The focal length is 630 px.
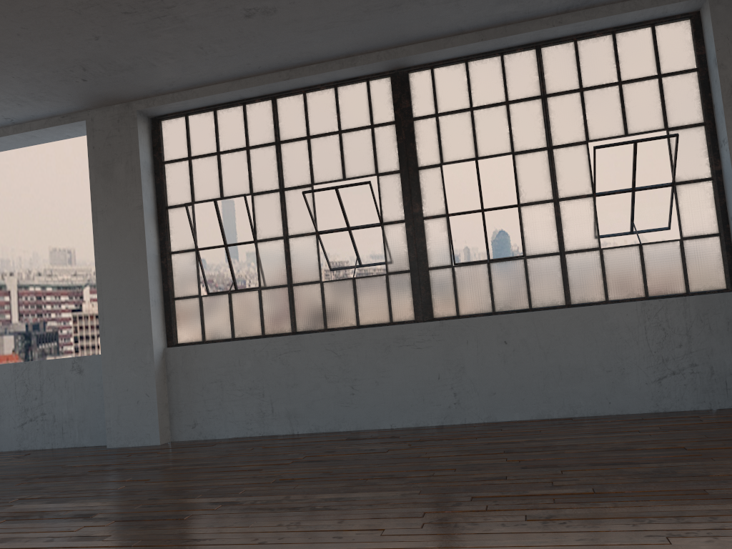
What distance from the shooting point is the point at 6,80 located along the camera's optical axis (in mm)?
5378

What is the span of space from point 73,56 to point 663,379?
5353 millimetres

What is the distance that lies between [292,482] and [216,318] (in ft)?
8.71

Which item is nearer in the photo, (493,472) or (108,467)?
(493,472)

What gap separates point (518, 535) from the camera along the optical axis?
2422 millimetres

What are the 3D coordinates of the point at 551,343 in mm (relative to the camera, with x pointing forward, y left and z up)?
(5221, -1529, -423)

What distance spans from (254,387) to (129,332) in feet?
4.27

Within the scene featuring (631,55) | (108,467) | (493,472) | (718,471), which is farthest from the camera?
(631,55)

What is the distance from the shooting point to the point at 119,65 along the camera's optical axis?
5.30 m

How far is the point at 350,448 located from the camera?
470 centimetres

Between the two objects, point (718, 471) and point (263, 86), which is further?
point (263, 86)

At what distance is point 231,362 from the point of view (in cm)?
589

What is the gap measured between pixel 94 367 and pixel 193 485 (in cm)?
285

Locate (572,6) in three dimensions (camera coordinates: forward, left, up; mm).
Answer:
(5039, -1646, 2269)

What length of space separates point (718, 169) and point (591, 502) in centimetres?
346

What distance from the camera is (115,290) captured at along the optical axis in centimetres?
602

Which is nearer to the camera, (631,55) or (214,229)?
(631,55)

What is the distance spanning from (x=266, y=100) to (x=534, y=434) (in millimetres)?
3860

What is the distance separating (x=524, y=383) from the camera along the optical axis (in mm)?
5259

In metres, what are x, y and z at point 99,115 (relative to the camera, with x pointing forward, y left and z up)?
(6.15, 2.59, 1.72)

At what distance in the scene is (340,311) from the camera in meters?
5.75

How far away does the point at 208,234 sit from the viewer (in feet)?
19.8

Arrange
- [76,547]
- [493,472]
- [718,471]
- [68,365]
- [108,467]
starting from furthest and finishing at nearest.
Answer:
[68,365], [108,467], [493,472], [718,471], [76,547]
